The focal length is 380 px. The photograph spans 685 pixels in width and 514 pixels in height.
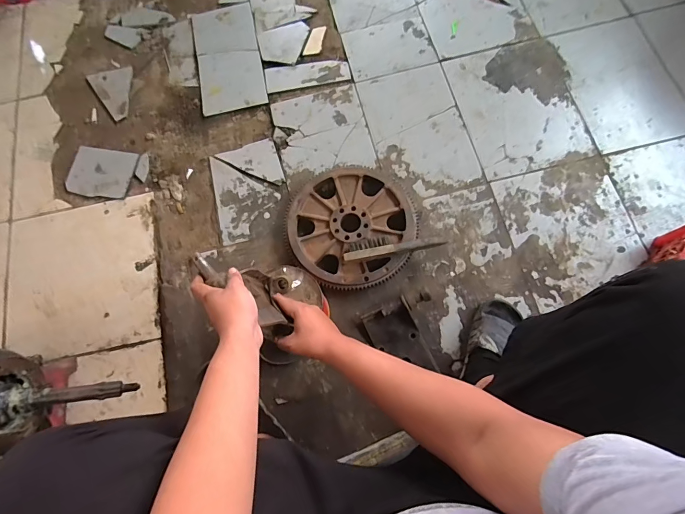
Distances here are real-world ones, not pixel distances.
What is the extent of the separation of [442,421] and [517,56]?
0.979m

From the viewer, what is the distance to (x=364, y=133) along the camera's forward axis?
0.985 metres

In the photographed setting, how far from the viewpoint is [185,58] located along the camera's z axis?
1.071 metres

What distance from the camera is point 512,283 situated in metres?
0.854

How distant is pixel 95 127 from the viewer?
3.357ft

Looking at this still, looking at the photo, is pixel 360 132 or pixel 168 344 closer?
pixel 168 344

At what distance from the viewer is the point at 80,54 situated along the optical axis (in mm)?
1069

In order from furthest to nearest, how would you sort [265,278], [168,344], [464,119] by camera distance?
[464,119], [168,344], [265,278]

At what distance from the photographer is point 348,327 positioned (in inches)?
33.97

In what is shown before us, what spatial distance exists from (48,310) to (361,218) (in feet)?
2.594

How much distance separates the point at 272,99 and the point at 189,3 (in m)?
0.416

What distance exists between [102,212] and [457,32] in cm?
105.6

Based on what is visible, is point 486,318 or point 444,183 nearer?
point 486,318

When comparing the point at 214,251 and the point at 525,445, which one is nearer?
the point at 525,445

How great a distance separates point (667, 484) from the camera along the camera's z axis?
0.239m

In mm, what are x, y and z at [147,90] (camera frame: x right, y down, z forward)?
(-540, -461, 1045)

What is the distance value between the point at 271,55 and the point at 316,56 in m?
0.124

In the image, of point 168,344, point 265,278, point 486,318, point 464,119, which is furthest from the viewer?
point 464,119

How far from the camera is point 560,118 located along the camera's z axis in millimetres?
943

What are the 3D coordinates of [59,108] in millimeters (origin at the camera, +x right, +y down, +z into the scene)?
(-778, -408, 1035)

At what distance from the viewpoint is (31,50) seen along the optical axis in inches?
41.59

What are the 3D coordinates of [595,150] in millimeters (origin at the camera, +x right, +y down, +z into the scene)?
(609, -258, 908)

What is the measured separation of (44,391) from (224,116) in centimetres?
74.5
